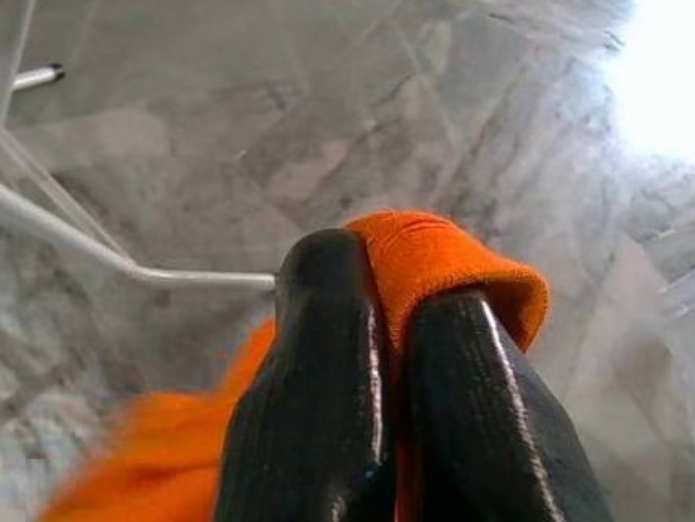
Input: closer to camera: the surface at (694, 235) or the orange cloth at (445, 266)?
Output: the orange cloth at (445, 266)
